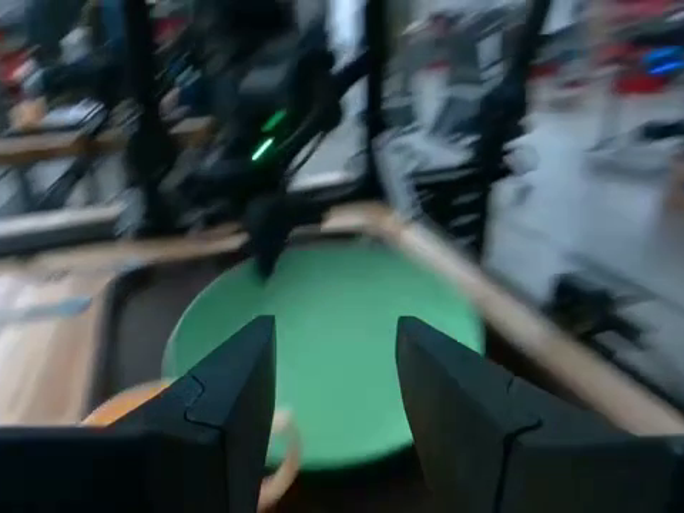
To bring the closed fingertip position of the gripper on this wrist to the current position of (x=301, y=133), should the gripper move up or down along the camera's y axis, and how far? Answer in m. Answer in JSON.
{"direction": "up", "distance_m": 0.119}

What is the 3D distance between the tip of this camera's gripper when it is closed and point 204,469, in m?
0.060

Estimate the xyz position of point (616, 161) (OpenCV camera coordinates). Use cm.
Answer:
(205.2, -71.2, 365.6)

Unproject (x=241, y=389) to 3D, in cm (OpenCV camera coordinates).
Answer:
(-1.5, 2.0, 6.9)

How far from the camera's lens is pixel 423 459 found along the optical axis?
9.1 cm

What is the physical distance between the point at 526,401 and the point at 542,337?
41.2 centimetres

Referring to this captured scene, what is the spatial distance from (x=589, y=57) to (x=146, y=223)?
433.5 cm

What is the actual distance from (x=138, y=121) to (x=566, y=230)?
8.320 feet

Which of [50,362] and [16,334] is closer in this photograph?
[50,362]

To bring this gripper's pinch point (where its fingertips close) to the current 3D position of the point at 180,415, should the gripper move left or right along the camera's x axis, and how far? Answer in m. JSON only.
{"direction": "left", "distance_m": 0.022}

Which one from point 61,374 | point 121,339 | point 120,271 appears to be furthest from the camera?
point 120,271

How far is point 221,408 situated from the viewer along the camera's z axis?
0.063 meters

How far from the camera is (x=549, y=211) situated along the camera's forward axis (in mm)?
2889

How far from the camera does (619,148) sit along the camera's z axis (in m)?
3.665

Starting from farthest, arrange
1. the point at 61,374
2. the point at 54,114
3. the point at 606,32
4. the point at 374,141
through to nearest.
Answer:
1. the point at 606,32
2. the point at 54,114
3. the point at 374,141
4. the point at 61,374

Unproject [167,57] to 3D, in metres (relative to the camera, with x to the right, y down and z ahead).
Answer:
(-0.227, -0.258, 0.582)

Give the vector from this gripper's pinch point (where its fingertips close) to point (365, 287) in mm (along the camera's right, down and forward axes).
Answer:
(21, 9, 337)

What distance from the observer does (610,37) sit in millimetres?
3792

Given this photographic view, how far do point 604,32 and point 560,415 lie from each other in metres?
4.618

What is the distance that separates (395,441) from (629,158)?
3.946 meters

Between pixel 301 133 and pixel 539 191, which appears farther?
pixel 539 191

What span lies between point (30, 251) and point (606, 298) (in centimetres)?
73.2

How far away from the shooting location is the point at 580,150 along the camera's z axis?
157.19 inches

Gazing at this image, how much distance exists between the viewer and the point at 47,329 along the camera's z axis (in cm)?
47.6

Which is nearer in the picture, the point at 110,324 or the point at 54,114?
the point at 110,324

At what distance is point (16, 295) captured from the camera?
1.776 ft

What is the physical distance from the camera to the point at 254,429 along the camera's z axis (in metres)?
0.077
